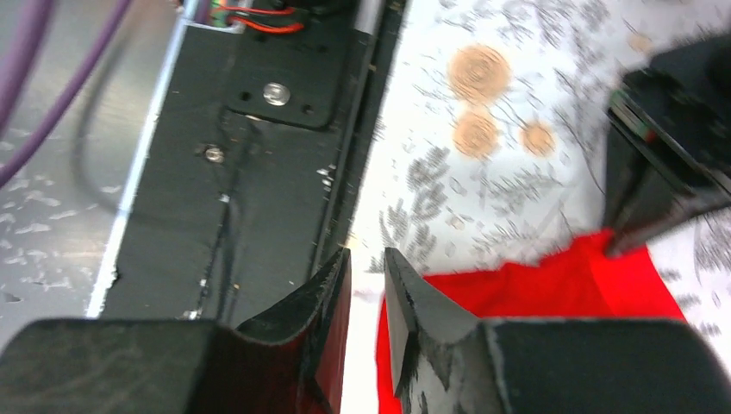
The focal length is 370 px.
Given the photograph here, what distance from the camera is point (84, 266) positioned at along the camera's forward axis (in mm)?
230

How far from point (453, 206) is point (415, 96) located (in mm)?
75

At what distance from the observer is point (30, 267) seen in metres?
0.232

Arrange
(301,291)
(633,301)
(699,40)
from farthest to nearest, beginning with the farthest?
(633,301) > (699,40) > (301,291)

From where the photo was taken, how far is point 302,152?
236 millimetres

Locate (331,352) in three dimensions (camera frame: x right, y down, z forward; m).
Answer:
(-0.009, 0.033, 0.087)

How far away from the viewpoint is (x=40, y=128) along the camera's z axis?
0.241 metres

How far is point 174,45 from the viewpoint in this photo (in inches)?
9.68

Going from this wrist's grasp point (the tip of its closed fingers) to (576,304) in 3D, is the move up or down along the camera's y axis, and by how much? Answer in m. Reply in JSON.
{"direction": "down", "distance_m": 0.036}

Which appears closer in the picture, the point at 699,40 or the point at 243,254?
the point at 699,40

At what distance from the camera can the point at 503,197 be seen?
23.0 cm

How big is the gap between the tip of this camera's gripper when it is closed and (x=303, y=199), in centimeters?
9.6

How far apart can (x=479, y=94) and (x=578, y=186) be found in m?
0.084

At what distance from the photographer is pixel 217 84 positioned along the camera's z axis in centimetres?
24.0

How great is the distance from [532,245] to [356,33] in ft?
0.577

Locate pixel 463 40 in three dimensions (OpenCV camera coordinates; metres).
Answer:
(0.062, -0.112, 0.242)

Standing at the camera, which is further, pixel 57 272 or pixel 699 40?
pixel 57 272

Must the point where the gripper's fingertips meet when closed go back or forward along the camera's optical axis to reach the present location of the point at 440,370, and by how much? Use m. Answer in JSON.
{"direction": "back", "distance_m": 0.102}

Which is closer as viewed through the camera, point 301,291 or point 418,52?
point 301,291

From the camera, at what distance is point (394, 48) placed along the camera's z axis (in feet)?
0.797

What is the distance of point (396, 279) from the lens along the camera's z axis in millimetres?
107

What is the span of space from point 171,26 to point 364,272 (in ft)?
0.684

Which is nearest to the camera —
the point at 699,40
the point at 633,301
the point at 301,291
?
the point at 301,291

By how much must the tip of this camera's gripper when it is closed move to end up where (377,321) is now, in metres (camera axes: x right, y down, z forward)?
(0.006, 0.048, 0.075)

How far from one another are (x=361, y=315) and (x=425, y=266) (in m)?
0.048

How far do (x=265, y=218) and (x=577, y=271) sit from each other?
19.0 cm

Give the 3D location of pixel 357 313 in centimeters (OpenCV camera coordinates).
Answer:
(-0.7, 6.2, 22.5)
